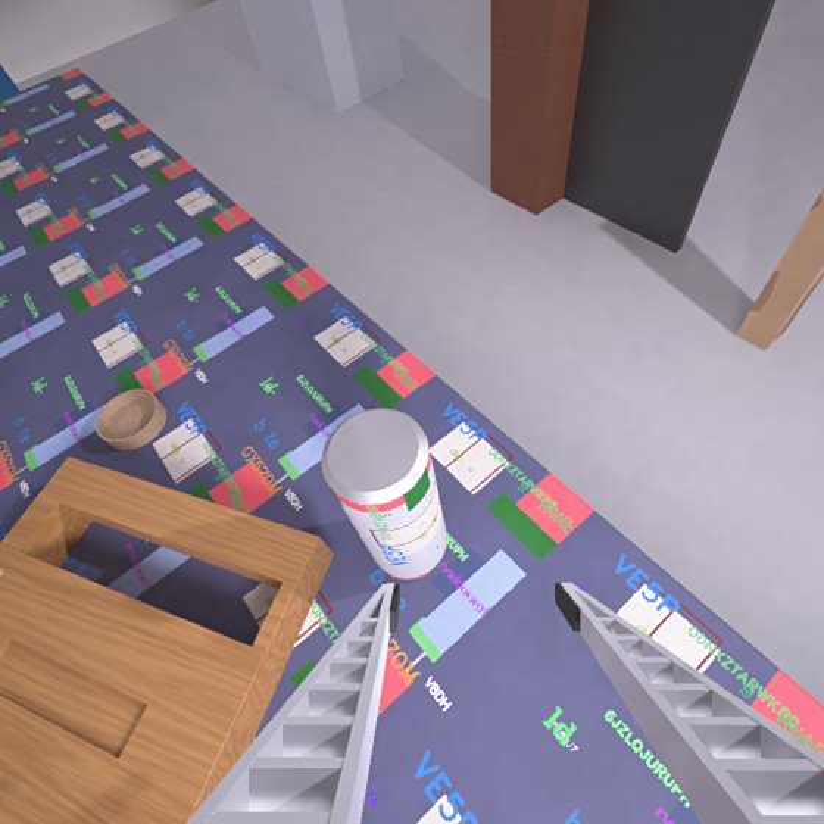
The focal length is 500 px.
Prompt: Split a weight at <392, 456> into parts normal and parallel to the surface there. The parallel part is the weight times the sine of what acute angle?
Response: 0°

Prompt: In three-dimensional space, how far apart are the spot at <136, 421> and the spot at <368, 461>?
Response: 30.2 cm

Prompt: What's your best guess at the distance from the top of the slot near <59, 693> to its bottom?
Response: 0.4 cm

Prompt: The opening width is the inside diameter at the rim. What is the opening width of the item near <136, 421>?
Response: 5.1 cm

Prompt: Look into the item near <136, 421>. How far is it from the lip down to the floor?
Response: 1.2 cm

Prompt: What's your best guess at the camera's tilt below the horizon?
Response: 55°

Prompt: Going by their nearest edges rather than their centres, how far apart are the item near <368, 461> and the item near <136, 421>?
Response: 21.9 cm

